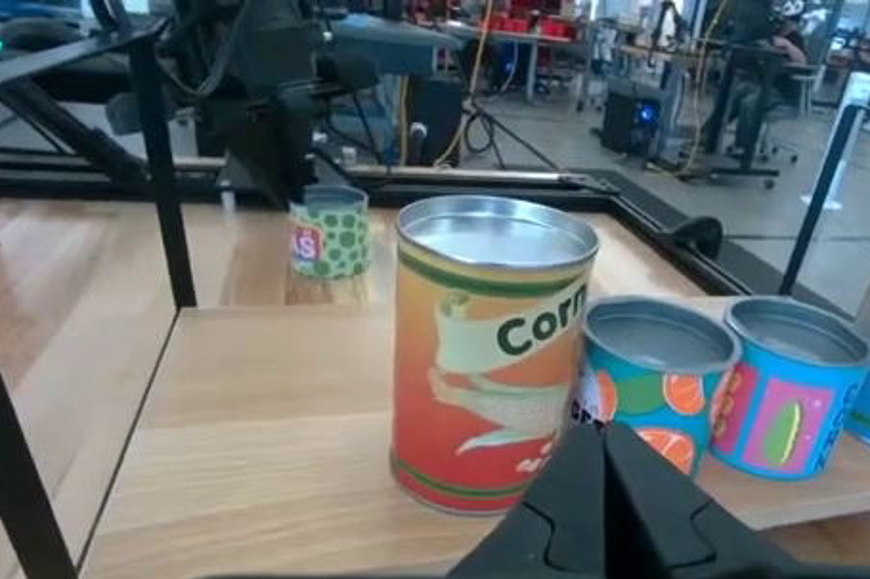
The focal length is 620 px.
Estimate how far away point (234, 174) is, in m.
0.631
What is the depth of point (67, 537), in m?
0.251
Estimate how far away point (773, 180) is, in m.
5.142
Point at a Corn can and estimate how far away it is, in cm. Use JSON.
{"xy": [490, 354], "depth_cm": 19.7}
